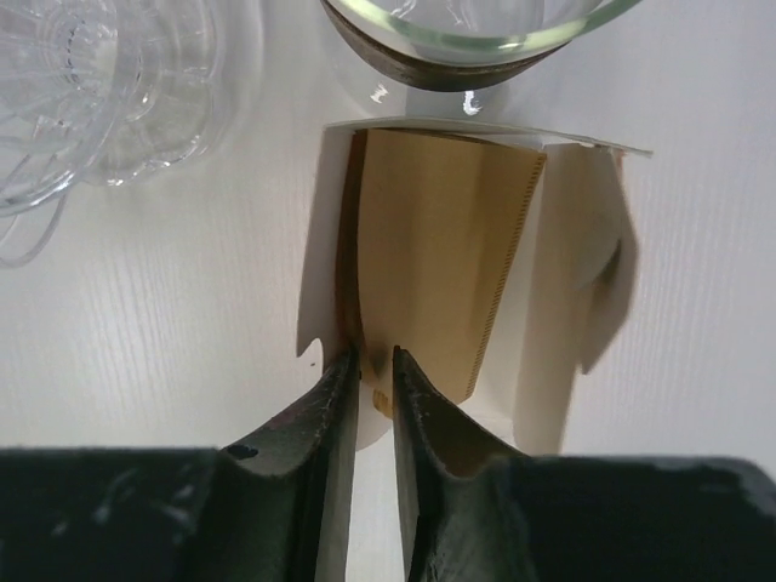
<question>In the left-right direction, how far is the orange-and-white cardboard box at pixel column 564, row 306 from the fingers? Answer in millimetres.</question>
<answer>right: 80</answer>
<question>Distance from the jaw tips to the orange-and-white cardboard box at pixel column 564, row 306 along the approach axis? Answer in millimetres. Just the number.</question>
<answer>47</answer>
